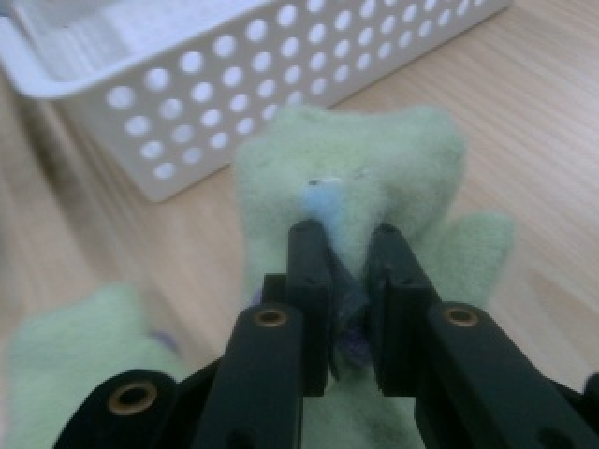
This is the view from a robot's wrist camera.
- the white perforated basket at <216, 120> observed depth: 18.6 centimetres
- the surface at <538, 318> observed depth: 16.4 centimetres
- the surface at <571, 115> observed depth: 21.3 centimetres
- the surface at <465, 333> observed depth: 6.6 centimetres
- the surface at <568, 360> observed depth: 15.6 centimetres
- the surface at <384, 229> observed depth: 10.0 centimetres
